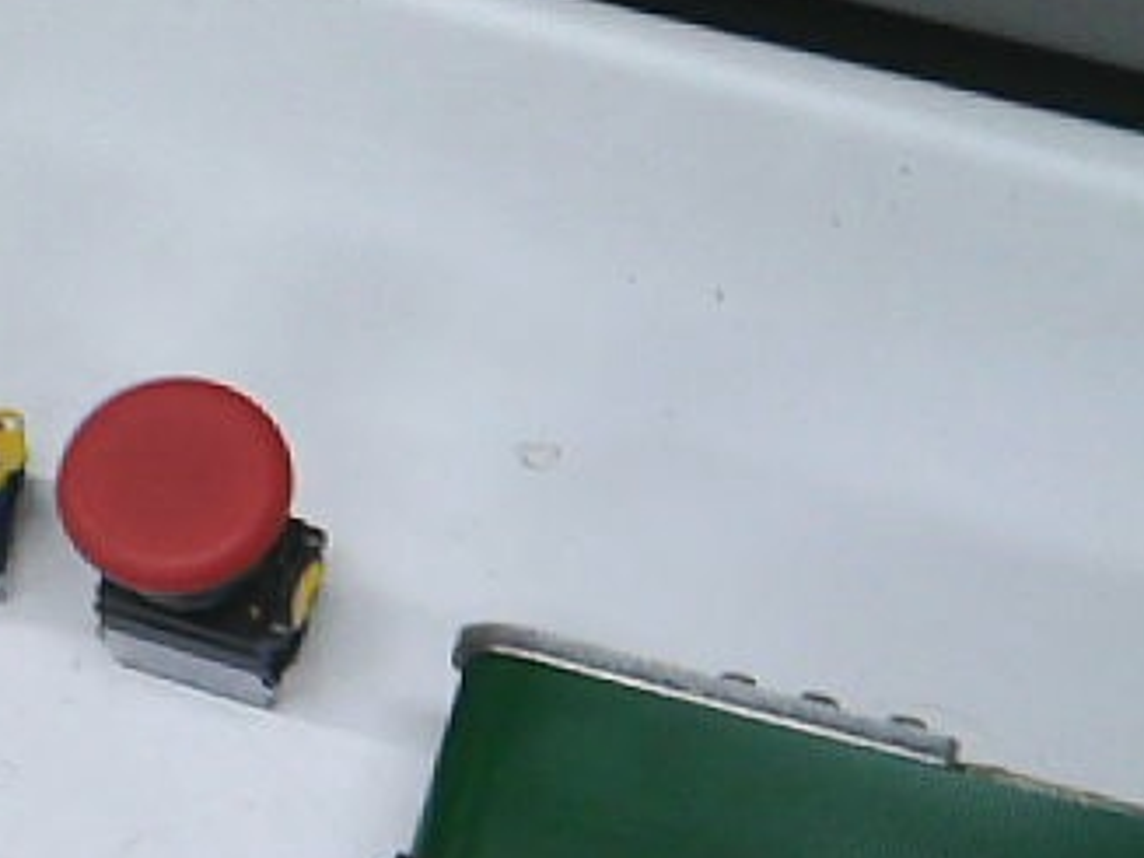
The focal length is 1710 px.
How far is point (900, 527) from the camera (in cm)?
35.8
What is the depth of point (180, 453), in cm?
27.7
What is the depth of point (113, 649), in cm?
33.2
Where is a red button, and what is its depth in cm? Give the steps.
Pixel: (173, 495)
Opposite edges: (97, 566), (257, 405)
Apparent span = √((257 − 97)² + (566 − 405)²) = 227 px
True span ≈ 3.7 cm
Depth = focal length × true span ÷ apparent span = 1710 × 3.7 ÷ 227 = 27.9 cm
